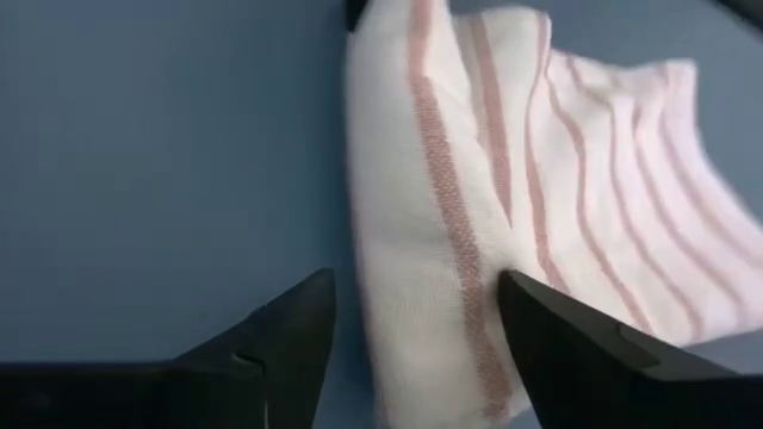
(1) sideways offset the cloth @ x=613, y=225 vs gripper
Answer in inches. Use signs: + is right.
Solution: 4.3
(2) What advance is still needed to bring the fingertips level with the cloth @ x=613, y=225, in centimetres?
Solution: 8.9
